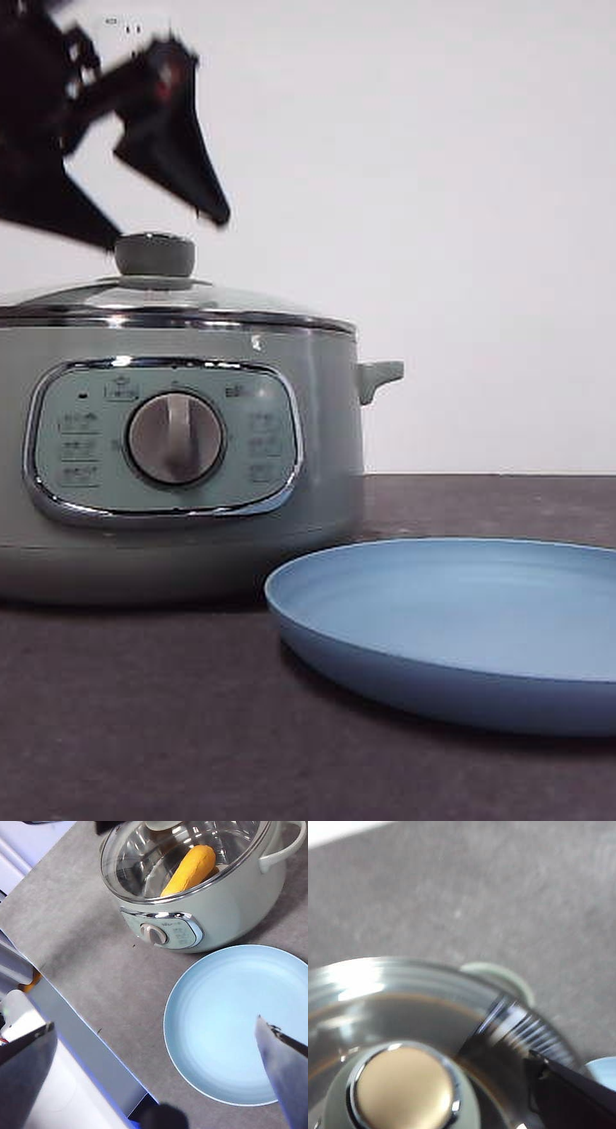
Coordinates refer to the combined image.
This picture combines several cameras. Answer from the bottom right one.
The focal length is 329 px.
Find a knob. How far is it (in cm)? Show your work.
Location: (404, 1100)
Edges: (369, 1125), (440, 1064)
Span in the image = sqrt((440 - 369)^2 + (1125 - 1064)^2) = 94 px
True span ≈ 3.9 cm
Depth = focal length * true span / span in the image = 329 * 3.9 / 94 = 13.6 cm
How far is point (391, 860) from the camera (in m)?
0.578
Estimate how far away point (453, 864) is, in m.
0.583
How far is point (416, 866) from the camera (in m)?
0.570
